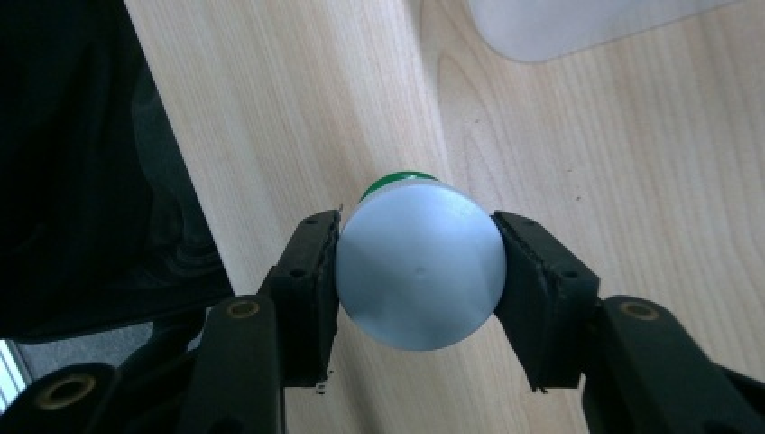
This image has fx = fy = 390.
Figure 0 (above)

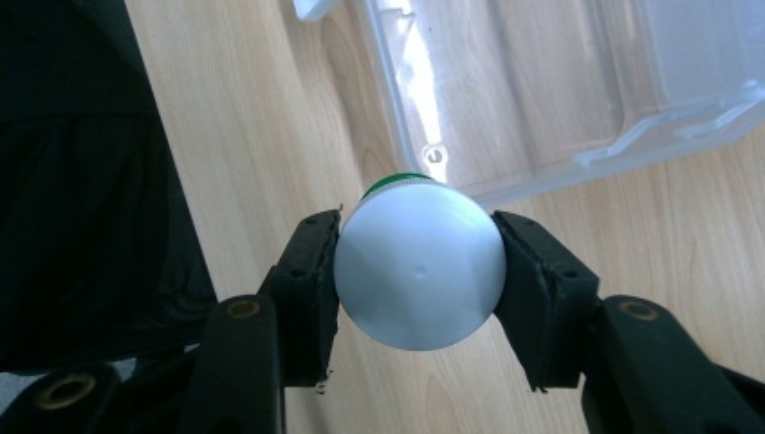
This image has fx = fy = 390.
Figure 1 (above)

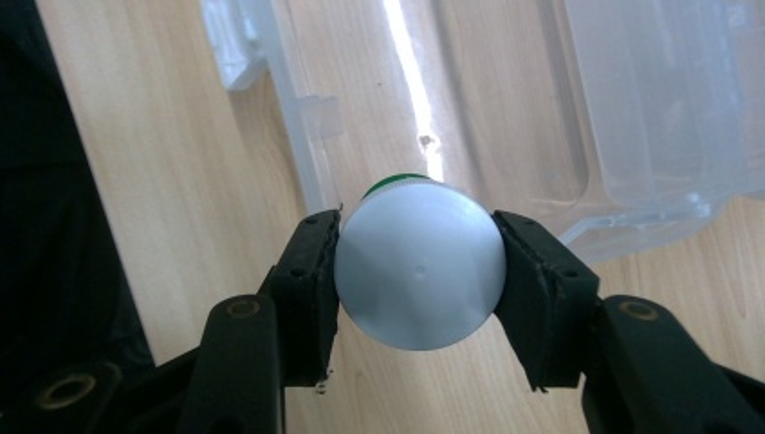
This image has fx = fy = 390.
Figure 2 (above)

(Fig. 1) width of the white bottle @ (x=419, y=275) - 4 cm.
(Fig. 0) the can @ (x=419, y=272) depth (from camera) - 8 cm.
